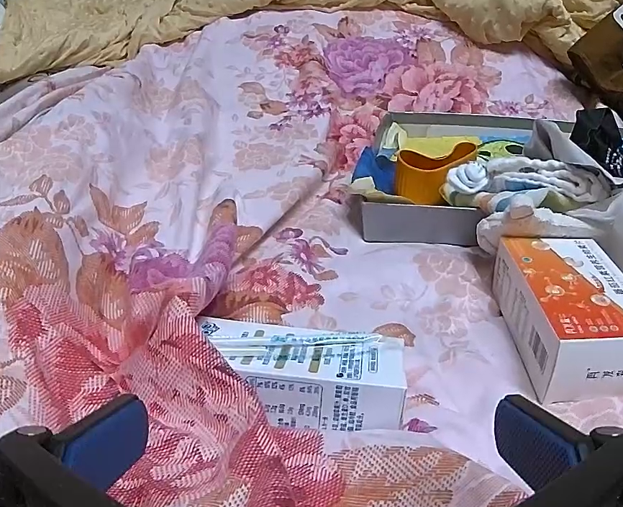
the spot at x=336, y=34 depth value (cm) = 72.2
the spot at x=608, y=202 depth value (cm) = 35.0
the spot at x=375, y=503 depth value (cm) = 18.3
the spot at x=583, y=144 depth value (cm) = 40.4
